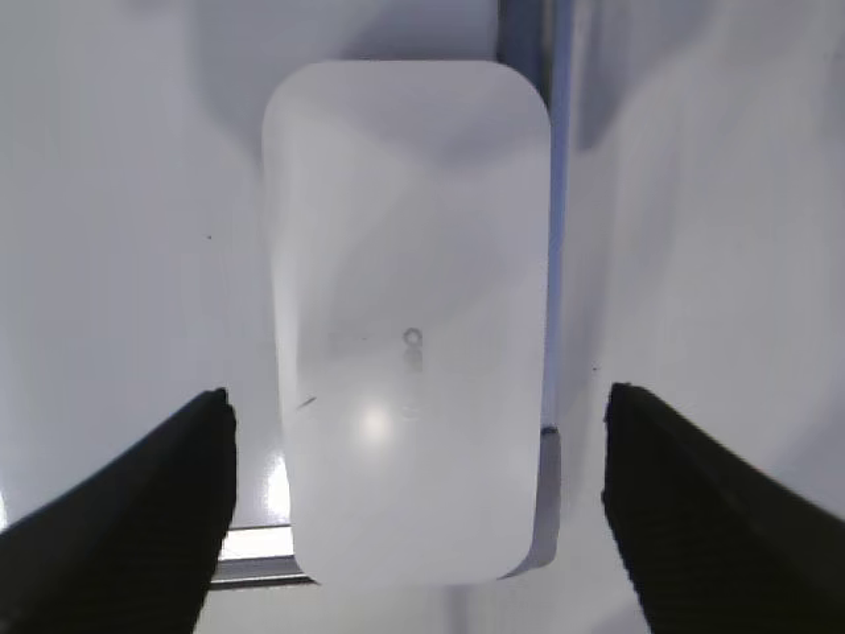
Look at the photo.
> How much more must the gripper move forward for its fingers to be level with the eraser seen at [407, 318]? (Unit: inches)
around 1.1 in
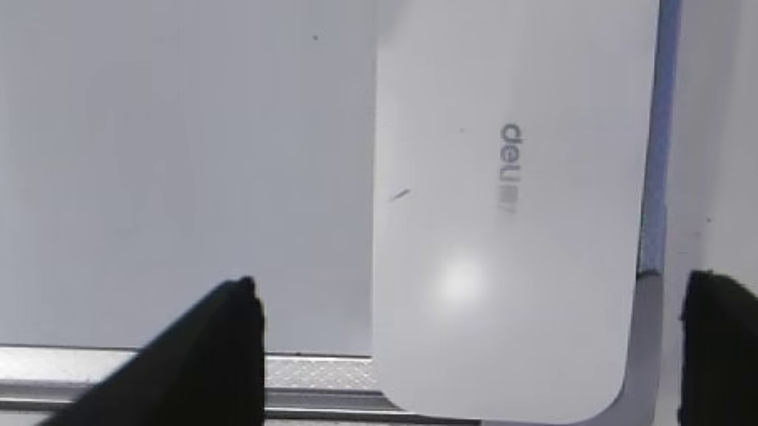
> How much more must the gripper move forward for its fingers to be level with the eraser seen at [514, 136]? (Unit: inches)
around 2.6 in
